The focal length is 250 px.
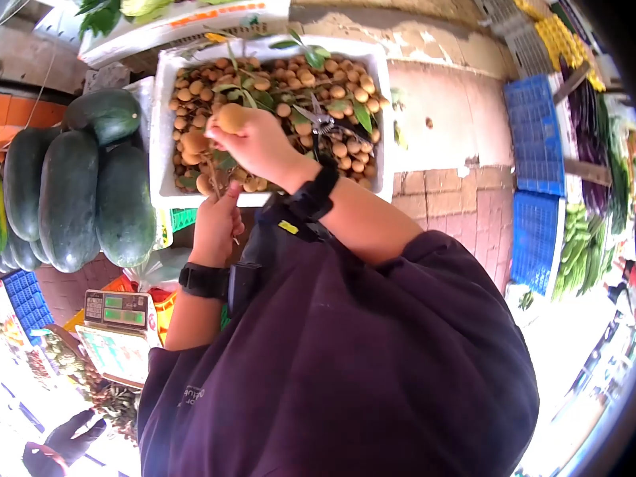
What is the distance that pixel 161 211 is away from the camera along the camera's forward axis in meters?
0.49

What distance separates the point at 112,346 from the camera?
456 mm

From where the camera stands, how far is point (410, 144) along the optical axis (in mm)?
892

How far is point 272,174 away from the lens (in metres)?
0.22

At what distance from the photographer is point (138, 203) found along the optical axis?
0.39 meters

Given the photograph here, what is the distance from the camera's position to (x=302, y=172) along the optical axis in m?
0.22

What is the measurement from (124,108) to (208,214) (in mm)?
375

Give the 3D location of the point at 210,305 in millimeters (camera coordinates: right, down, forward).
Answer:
(-121, 78, 251)

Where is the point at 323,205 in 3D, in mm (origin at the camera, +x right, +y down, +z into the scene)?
(6, -31, 231)

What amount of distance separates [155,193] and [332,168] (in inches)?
17.51

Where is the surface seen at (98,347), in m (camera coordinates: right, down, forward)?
(-0.637, 0.337, 0.449)

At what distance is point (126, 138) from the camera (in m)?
0.40

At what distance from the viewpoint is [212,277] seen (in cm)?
25.6

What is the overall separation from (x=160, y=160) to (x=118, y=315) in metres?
0.45

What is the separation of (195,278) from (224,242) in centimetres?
5.5

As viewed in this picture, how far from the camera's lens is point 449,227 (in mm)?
1094

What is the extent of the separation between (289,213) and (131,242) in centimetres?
35.9

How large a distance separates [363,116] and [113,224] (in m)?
0.54
